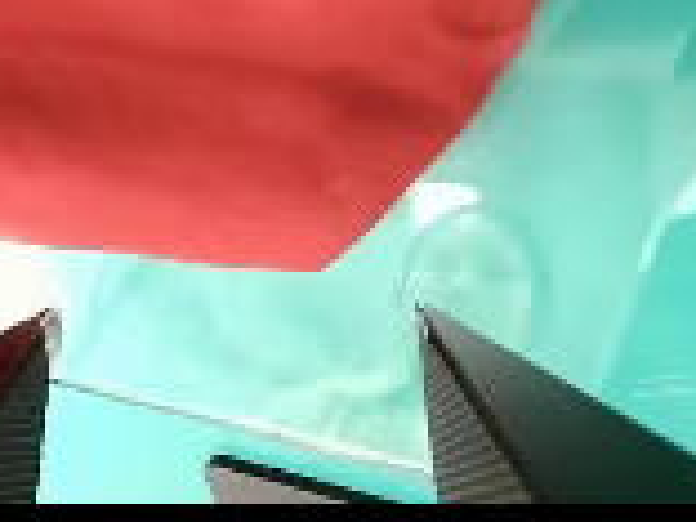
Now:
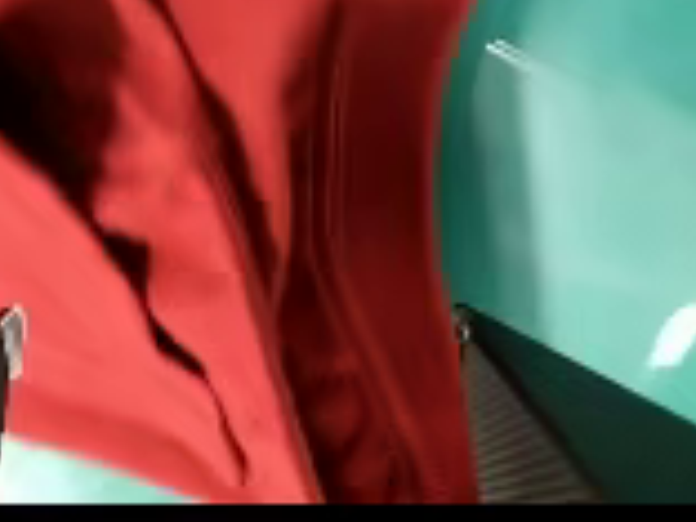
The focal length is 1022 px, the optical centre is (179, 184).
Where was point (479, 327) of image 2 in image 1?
on the gripper
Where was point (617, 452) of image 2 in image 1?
on the gripper
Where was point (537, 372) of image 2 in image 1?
on the gripper
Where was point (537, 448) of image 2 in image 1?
on the gripper
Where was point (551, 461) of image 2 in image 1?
on the gripper
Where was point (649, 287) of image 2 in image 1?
out of view
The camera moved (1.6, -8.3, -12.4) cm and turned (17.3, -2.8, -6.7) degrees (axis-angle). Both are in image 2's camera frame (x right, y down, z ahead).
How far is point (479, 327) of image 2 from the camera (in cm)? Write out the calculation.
Same point in image 1: it moves with the camera, so can't triangulate
Depth by eye ≈ 15.5 cm
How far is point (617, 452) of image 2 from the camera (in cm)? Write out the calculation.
Same point in image 1: it moves with the camera, so can't triangulate
Depth by eye ≈ 11.2 cm
